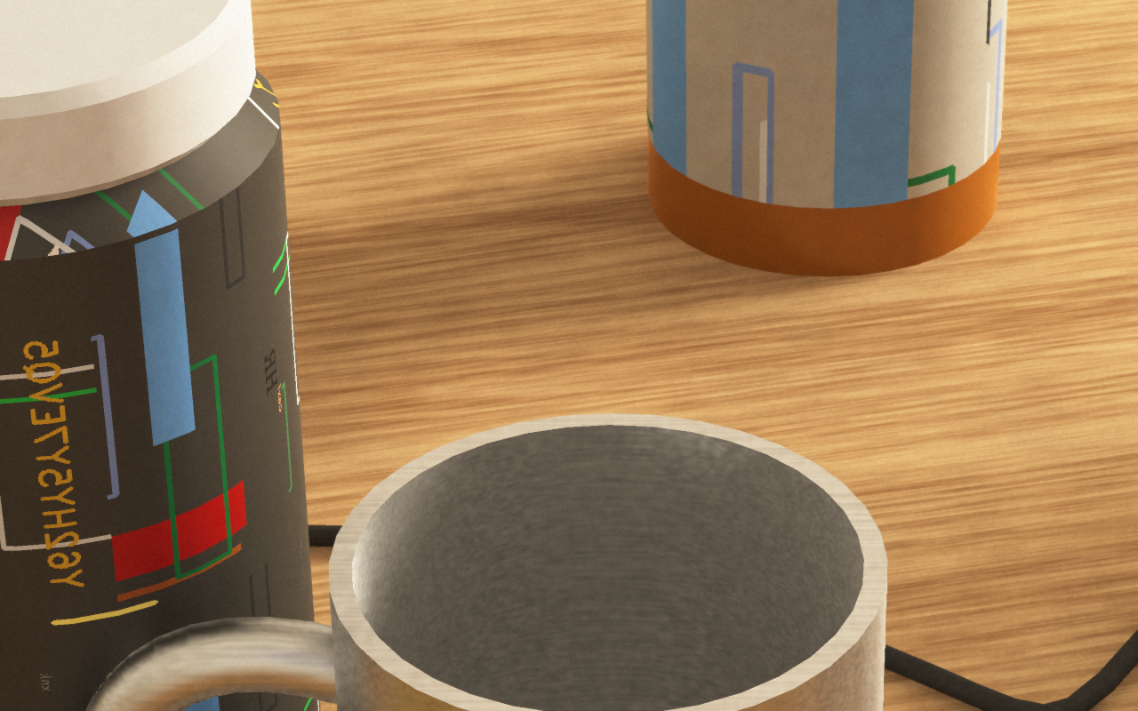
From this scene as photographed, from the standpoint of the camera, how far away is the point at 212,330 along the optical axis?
46.0 centimetres

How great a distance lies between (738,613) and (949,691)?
85 mm

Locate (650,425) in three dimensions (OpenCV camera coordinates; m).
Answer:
(0.011, 0.009, 0.484)

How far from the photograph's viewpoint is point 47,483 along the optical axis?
1.502 feet

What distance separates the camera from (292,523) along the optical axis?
0.492 meters

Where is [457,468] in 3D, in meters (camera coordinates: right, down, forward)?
(-0.015, 0.015, 0.480)

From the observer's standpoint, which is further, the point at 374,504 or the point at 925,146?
the point at 925,146

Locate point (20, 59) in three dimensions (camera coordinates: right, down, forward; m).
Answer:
(-0.068, -0.037, 0.443)

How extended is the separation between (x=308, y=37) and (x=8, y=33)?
332mm

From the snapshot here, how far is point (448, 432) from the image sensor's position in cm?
64.1

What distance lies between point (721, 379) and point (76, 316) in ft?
0.743

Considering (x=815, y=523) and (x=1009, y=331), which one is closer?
(x=815, y=523)

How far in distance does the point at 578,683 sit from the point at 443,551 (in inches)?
1.37

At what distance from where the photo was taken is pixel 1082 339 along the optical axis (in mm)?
664

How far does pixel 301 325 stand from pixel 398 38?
0.404ft

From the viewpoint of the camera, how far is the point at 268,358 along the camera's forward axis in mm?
474

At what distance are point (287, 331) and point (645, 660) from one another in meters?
0.071

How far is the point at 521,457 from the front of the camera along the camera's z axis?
48.4cm

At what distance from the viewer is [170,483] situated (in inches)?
18.32

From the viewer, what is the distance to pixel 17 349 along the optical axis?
447 mm
